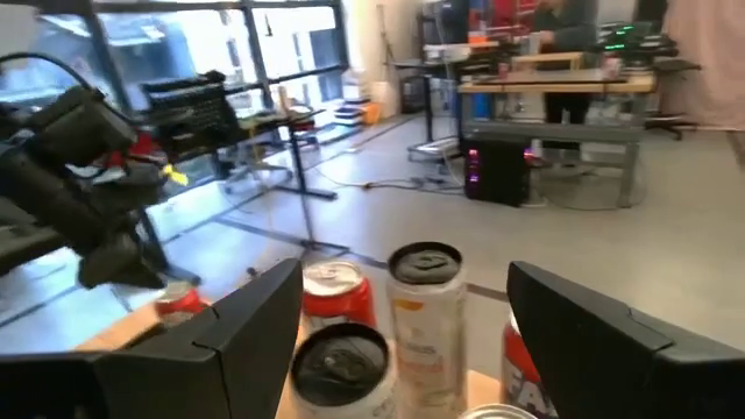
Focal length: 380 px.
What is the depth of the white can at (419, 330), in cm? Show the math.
Actual span ≈ 5.1 cm
Endpoints: (394, 330), (465, 330)
Span in pixels = 465 − 394 = 71 px
Depth = focal length × actual span ÷ span in pixels = 380 × 5.1 ÷ 71 = 27.3 cm
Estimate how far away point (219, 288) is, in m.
2.30
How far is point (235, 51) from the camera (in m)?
3.91
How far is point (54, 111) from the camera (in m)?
0.38
